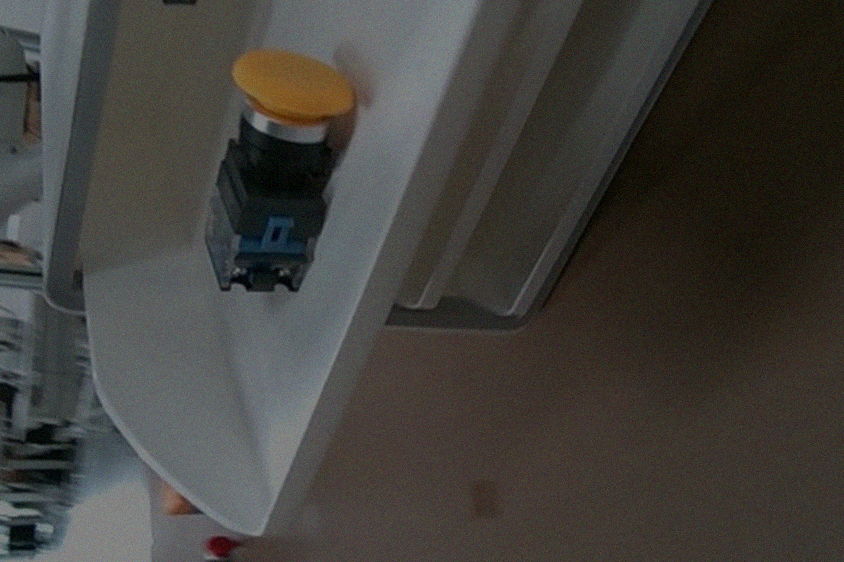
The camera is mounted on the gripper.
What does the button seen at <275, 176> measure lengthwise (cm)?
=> 8
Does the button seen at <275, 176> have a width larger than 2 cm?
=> Yes.
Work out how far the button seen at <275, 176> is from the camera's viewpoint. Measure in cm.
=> 26
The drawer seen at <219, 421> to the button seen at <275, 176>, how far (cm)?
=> 12
